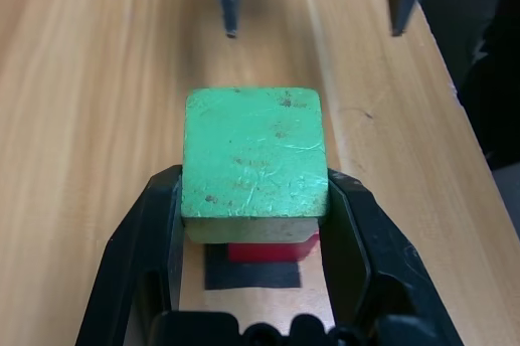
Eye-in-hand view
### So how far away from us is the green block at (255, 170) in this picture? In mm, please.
Approximately 108 mm.

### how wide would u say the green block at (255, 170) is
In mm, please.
Approximately 39 mm.

